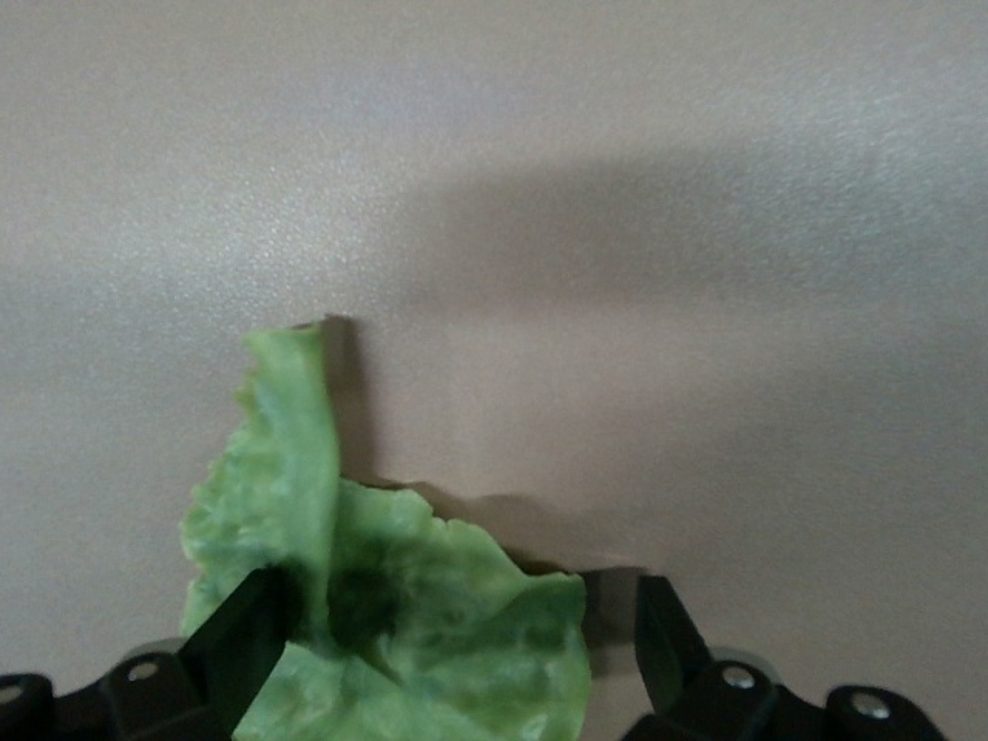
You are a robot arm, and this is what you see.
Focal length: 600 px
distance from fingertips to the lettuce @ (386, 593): 28mm
